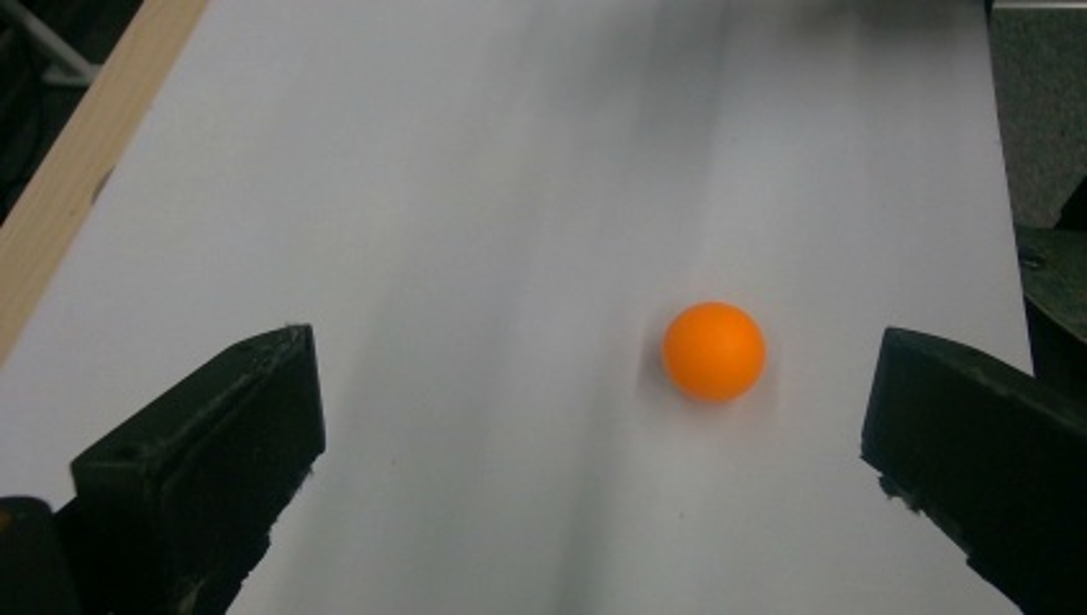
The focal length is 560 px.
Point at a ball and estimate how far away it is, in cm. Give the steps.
Pixel: (713, 352)
Edge pixels: (670, 378), (758, 325)
Span in pixels = sqrt((758 - 670)^2 + (378 - 325)^2) = 103 px
Real span ≈ 4.0 cm
Distance from the camera = focal length * real span / span in pixels = 560 * 4.0 / 103 = 21.7 cm
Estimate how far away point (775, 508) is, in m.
0.220
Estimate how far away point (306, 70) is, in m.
0.364
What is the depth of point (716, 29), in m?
0.319
